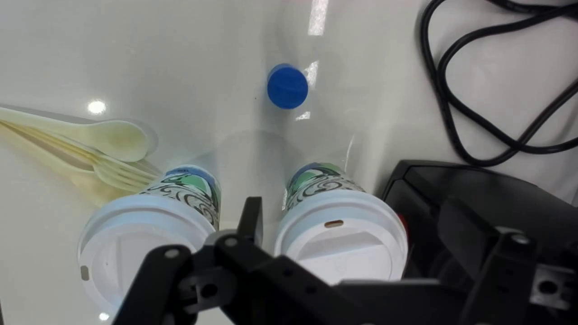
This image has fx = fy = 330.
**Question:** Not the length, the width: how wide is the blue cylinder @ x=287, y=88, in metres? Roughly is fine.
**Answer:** 0.03 metres

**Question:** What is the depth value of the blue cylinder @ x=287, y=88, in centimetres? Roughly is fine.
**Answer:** 24 centimetres

